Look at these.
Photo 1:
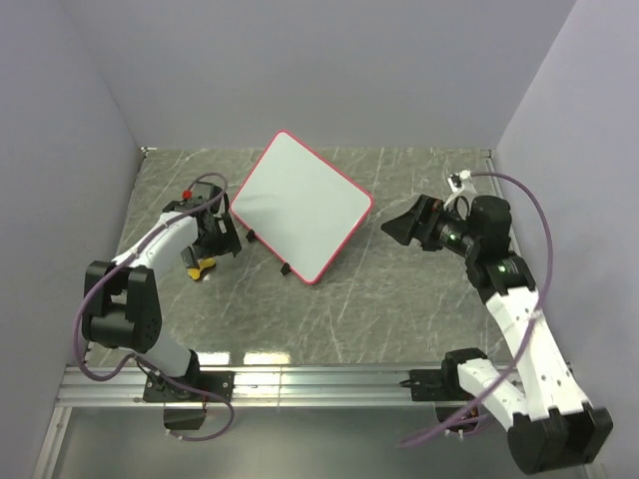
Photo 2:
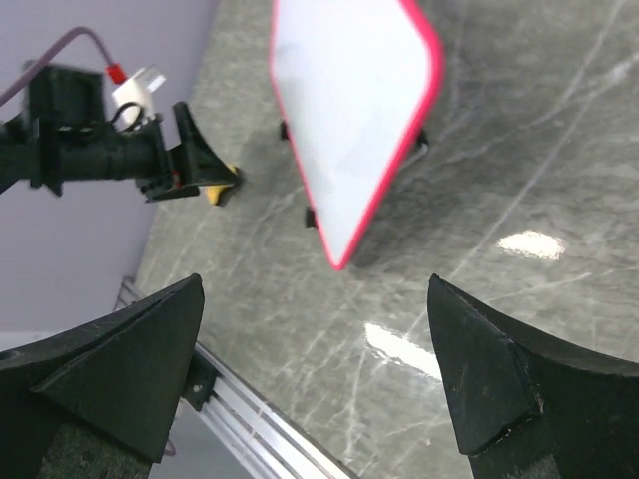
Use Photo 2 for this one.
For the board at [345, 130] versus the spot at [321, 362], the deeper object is the spot at [321, 362].
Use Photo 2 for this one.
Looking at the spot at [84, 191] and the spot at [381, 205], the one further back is the spot at [84, 191].
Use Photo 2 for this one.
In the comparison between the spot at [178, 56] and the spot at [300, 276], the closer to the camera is the spot at [300, 276].
